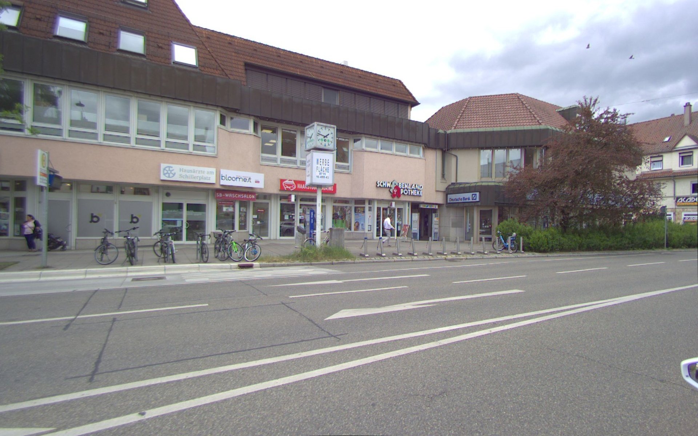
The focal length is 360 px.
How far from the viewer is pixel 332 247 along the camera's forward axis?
1454 cm

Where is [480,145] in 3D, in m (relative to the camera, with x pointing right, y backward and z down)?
(9.80, -27.30, -5.53)

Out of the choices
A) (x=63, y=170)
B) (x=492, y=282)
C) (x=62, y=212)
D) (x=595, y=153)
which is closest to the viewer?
(x=492, y=282)

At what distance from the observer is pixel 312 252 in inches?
555

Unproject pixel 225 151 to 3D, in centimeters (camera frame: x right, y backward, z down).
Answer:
(-677, -1922, -357)

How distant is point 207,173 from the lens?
18.2 metres

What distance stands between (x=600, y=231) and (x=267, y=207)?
2136 cm

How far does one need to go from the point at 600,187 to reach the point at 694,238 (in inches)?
408

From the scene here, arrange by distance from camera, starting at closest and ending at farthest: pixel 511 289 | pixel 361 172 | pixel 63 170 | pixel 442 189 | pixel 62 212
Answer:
pixel 511 289 < pixel 63 170 < pixel 62 212 < pixel 361 172 < pixel 442 189

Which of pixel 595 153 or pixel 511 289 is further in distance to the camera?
pixel 595 153

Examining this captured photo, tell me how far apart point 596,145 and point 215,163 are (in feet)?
68.5

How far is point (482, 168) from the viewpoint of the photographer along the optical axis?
2771 centimetres

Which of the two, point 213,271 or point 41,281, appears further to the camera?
point 213,271

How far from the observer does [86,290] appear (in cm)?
734

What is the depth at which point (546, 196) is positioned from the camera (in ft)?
65.6

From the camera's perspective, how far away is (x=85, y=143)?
15.8m

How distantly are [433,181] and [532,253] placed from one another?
1104cm

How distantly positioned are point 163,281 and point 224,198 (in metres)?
12.8

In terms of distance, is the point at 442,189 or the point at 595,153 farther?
the point at 442,189

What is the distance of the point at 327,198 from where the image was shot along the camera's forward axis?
2394cm

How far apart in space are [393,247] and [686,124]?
1912 inches

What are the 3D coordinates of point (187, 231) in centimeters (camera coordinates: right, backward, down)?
(-1051, -2284, 69)

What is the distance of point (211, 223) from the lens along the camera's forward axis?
1956cm
